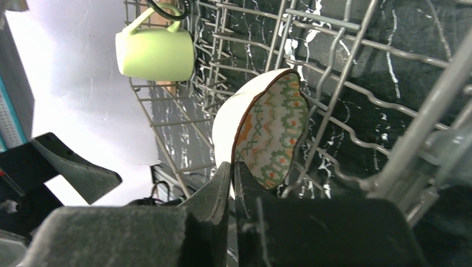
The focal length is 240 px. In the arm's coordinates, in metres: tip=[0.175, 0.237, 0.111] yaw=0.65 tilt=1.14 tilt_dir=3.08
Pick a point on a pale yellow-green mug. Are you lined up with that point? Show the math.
Pale yellow-green mug: pixel (155, 49)
Where the gripper would land if it went straight down: (330, 141)
Gap right in the picture ≈ -0.245 m
Gap up in the picture ≈ 0.092 m
Picture right, in the arm's axes = (cos(yaw), sin(yaw)) = (cos(0.65), sin(0.65)) = (0.796, 0.605)
Picture up, in the arm's axes = (-sin(yaw), cos(yaw)) = (-0.605, 0.796)
Move = gap right × picture right + gap up × picture up = -0.245 × (0.796, 0.605) + 0.092 × (-0.605, 0.796) = (-0.251, -0.075) m
New position = tip + move = (0.175, 0.237) + (-0.251, -0.075) = (-0.076, 0.162) m
Distance to move = √((-0.251)² + (-0.075)²) = 0.262 m
Lined up (within 0.02 m)? 0.262 ≥ 0.02, so no
